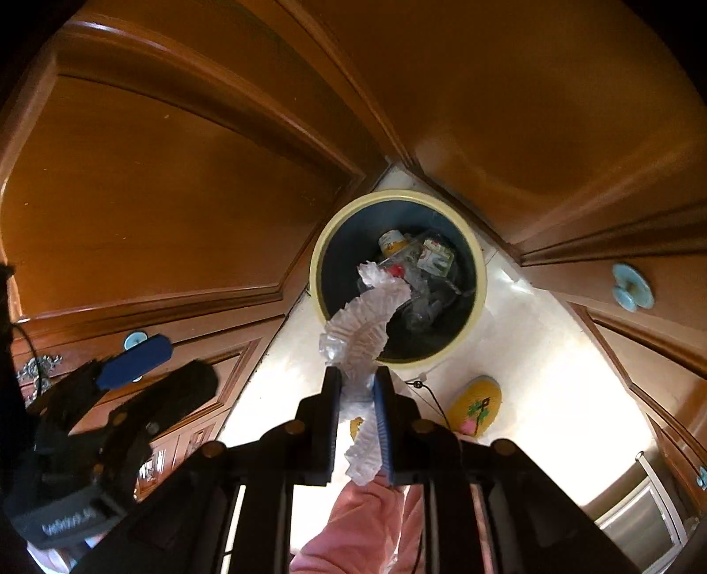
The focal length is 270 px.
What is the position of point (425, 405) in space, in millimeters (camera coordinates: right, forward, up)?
(167, 589, -244)

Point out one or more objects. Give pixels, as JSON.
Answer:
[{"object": "steel appliance", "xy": [640, 521]}]

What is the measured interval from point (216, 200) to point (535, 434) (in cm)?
77.4

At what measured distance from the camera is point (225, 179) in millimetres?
251

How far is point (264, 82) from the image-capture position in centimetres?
18.7

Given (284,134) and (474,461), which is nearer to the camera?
(474,461)

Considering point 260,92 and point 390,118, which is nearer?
point 260,92

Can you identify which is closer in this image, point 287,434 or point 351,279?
point 287,434

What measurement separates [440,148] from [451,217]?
0.318ft

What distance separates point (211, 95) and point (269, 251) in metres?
0.279

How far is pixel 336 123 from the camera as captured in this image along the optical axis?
0.310 meters

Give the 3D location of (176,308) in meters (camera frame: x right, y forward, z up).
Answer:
(-0.246, 0.317, -0.009)

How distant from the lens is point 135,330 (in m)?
0.261

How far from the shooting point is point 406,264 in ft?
1.631

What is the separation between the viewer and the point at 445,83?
119 millimetres

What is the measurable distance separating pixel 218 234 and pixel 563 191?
355mm

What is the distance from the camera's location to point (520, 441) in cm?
50.7

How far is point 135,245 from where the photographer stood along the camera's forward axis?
20.5cm
